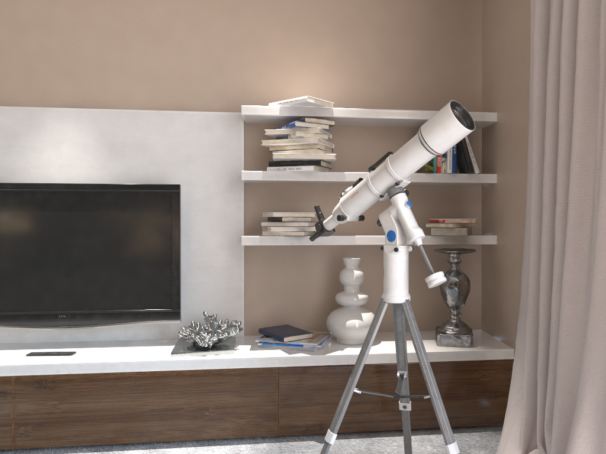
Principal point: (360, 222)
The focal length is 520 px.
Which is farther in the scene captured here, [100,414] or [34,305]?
[34,305]

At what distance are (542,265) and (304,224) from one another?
1188 millimetres

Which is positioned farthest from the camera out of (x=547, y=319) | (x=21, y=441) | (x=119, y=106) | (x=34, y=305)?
(x=119, y=106)

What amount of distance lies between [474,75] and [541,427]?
1.94 m

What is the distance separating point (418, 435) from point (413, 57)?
1996 mm

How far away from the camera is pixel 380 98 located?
2.91 m

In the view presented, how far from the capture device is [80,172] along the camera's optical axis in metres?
2.68

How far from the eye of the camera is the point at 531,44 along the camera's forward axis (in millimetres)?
2125

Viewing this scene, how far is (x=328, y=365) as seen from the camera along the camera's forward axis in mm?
2436

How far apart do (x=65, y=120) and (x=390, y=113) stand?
1666mm

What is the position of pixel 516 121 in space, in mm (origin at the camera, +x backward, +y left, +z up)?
(-2520, -759, 486)

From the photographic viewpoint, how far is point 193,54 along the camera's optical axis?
2785 millimetres

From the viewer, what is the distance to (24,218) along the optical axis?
8.26 feet

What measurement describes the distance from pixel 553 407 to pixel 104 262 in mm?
2114

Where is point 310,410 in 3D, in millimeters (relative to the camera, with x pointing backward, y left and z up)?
(-2427, 231, -881)

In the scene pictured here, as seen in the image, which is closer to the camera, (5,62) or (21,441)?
(21,441)

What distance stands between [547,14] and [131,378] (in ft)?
7.59

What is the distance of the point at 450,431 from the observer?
1.68 metres

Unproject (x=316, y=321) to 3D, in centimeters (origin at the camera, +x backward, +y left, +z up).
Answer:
(-288, 24, -55)

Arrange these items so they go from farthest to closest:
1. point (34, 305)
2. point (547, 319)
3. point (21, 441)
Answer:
point (34, 305), point (21, 441), point (547, 319)

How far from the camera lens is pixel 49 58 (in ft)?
8.84

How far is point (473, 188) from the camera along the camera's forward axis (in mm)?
2986

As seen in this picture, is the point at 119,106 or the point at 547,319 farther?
the point at 119,106
